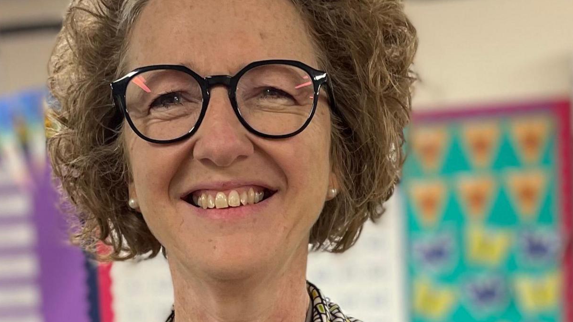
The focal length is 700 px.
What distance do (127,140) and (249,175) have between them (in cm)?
16

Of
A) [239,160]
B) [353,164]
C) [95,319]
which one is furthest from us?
[95,319]

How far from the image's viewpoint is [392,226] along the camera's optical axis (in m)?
2.26

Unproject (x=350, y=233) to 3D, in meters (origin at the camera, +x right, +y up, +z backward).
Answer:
(0.08, -0.09, -0.88)

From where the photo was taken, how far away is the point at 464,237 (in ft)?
7.30

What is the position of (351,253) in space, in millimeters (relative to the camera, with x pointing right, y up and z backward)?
(214, -306, -2279)

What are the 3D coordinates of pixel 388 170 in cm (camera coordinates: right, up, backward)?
(12, -1, -84)

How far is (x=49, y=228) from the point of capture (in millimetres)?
2373

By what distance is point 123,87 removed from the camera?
2.37 ft

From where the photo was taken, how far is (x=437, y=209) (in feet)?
7.35

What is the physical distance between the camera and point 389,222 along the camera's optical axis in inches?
89.3

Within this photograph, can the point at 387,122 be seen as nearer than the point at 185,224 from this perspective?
No

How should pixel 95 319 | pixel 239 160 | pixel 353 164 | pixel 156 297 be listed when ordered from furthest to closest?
pixel 156 297, pixel 95 319, pixel 353 164, pixel 239 160

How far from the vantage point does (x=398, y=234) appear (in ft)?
7.42

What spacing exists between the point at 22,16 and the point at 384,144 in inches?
77.0

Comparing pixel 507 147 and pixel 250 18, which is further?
pixel 507 147

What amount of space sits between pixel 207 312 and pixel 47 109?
39 cm

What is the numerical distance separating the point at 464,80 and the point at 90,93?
5.28ft

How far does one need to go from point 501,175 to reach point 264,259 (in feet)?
5.49

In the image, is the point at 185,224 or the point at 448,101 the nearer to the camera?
the point at 185,224

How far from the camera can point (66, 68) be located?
90cm

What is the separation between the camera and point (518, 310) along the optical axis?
7.19ft

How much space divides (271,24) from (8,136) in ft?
5.72
